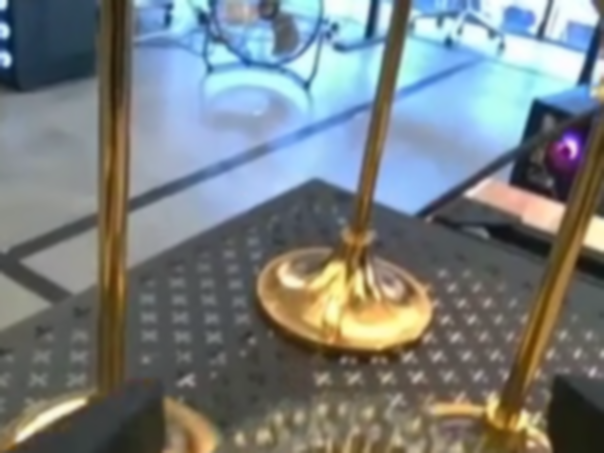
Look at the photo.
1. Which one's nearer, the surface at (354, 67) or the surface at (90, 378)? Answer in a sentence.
For the surface at (354, 67) versus the surface at (90, 378), closer to the camera is the surface at (90, 378).
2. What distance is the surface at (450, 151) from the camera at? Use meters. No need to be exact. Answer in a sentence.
The camera depth at the surface at (450, 151) is 3.3 metres.
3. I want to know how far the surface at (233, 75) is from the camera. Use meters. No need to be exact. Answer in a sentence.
The estimated depth of the surface at (233, 75) from the camera is 3.9 metres.
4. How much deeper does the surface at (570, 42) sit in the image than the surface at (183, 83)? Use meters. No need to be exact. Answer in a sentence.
The camera's distance to the surface at (570, 42) is greater than its distance to the surface at (183, 83) by 0.9 metres.
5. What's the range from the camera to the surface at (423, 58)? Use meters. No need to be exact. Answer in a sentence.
Relative to the camera, the surface at (423, 58) sits at a depth of 4.8 metres.
